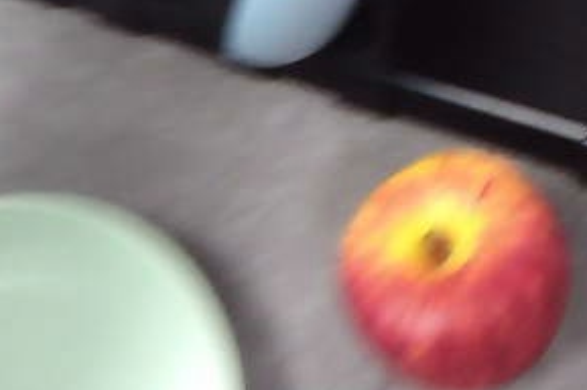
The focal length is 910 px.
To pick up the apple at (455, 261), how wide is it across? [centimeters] 6.6
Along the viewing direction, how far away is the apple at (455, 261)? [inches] 10.4
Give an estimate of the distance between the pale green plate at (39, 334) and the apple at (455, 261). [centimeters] 17.5
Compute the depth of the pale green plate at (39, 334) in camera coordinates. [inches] 14.1
